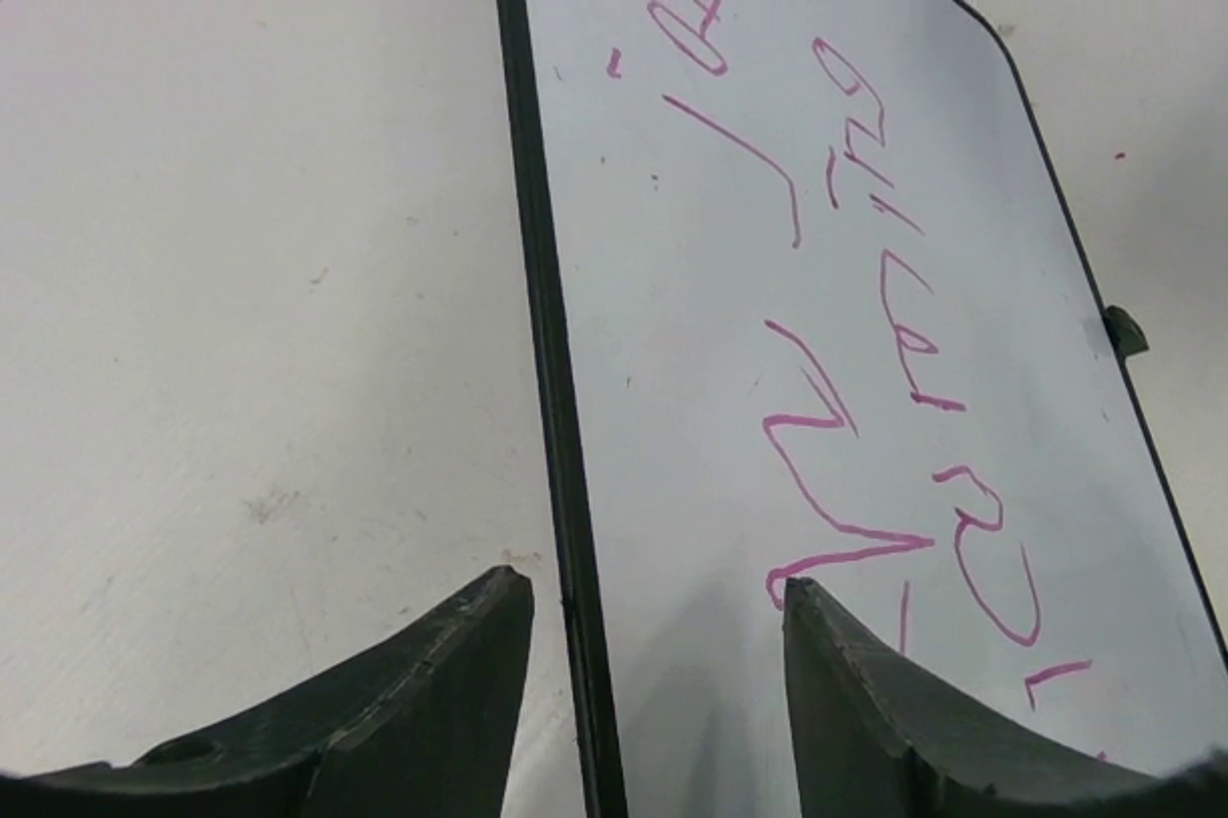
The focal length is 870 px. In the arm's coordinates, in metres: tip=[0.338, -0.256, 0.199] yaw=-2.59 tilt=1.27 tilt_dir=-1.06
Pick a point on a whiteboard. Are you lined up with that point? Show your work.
Whiteboard: pixel (837, 370)
Going straight down, the gripper lands at: (644, 606)
Error right in the image ≈ 0.053 m
Error up in the image ≈ 0.077 m
Image right, in the arm's axes = (cos(yaw), sin(yaw)) = (cos(-2.59), sin(-2.59)) = (-0.852, -0.524)
Image up, in the arm's axes = (-sin(yaw), cos(yaw)) = (0.524, -0.852)
Move = error right · image right + error up · image up = 0.053 · (-0.852, -0.524) + 0.077 · (0.524, -0.852) = (-0.005, -0.093) m
New position = tip + move = (0.338, -0.256) + (-0.005, -0.093) = (0.333, -0.349) m
Distance to move = √((-0.005)² + (-0.093)²) = 0.093 m
Lined up (within 0.02 m)? 0.093 ≥ 0.02, so no
